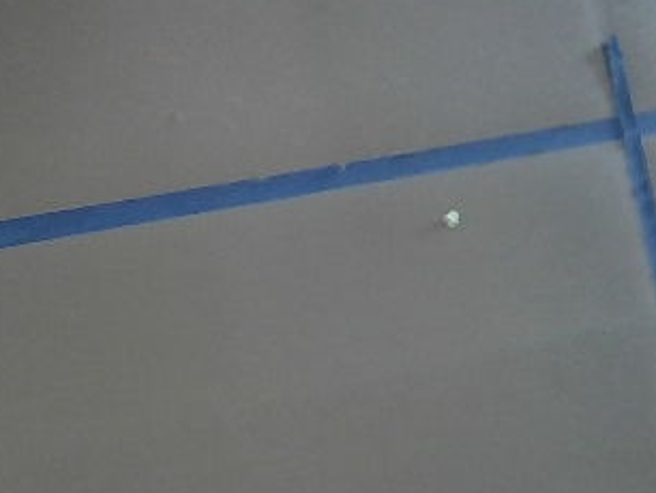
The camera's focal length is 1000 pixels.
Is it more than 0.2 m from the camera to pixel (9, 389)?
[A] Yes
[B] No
[A]
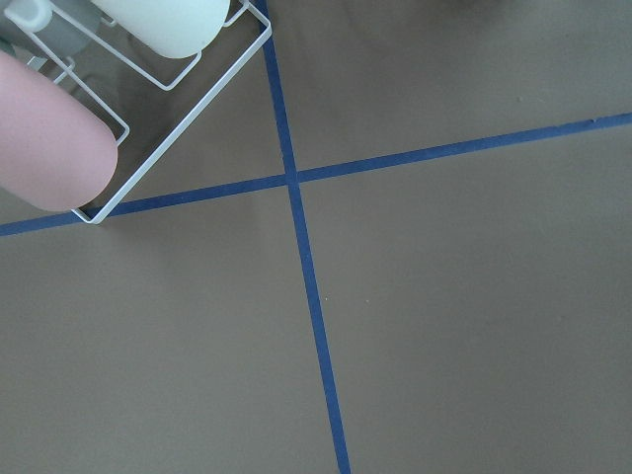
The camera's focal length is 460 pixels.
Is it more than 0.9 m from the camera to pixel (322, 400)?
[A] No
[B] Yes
[A]
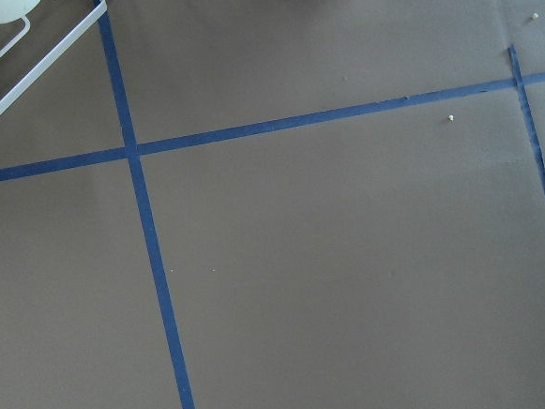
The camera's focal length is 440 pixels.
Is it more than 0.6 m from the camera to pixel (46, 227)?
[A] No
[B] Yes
[A]
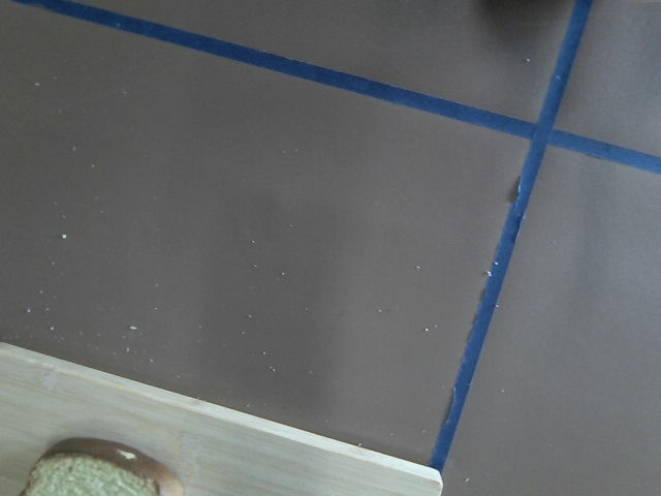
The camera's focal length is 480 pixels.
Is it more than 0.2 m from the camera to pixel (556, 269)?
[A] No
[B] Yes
[B]
